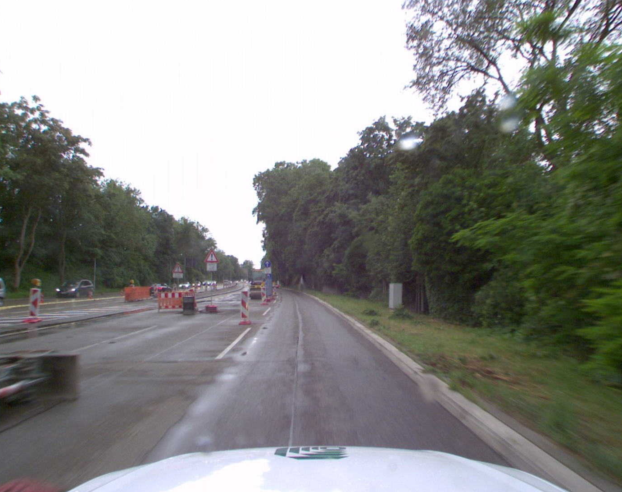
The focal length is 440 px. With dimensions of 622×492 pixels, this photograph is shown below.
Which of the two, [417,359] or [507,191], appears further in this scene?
[507,191]

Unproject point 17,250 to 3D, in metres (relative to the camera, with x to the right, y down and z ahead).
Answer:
(-27.17, 0.48, 40.03)

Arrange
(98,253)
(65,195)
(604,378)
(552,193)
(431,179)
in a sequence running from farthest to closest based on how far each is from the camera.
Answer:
1. (98,253)
2. (65,195)
3. (431,179)
4. (552,193)
5. (604,378)

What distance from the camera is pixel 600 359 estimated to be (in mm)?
5653

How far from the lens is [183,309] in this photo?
68.8ft

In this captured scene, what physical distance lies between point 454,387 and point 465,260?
378 inches

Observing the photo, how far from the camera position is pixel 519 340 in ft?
31.8

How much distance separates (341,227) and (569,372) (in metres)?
38.4

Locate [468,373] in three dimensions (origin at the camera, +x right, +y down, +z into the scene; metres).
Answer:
(2.23, 1.80, 6.12)

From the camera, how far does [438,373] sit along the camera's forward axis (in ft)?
21.3

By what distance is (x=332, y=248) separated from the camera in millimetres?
45005

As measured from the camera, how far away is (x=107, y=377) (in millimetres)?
7091

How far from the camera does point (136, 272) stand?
71.1m

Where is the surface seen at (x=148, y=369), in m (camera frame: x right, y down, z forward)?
(-2.89, 2.17, 7.56)

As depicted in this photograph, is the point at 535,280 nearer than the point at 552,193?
Yes

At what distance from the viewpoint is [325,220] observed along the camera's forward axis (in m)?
48.3

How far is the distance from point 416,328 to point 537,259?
15.3ft

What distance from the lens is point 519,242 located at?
25.6ft

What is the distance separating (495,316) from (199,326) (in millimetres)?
9639

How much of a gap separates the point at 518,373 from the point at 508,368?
0.93 ft

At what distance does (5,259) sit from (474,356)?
149 feet

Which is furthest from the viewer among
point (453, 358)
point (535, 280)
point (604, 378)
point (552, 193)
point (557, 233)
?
point (552, 193)

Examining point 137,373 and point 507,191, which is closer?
point 137,373
